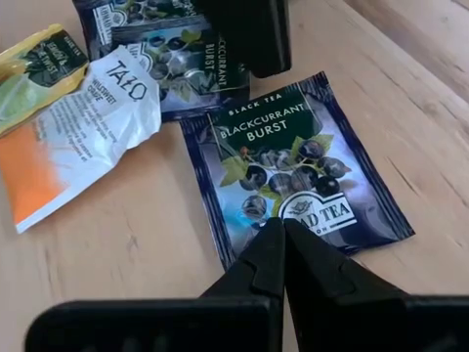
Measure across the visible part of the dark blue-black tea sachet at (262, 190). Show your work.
Physical size ~ 5.6 cm
Edge pixels: (207, 210), (366, 154)
Apparent size = sqrt((366 - 207)**2 + (210 - 154)**2) = 169 px
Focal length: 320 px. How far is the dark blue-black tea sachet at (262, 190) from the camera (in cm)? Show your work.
Depth = focal length * physical size / apparent size = 320 * 5.6 / 169 = 10.6 cm
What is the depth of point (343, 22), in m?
0.14
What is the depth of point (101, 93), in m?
0.12
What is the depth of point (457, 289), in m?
0.09
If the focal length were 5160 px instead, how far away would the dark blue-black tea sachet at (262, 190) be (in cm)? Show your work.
Depth = focal length * physical size / apparent size = 5160 * 5.6 / 169 = 171.0 cm
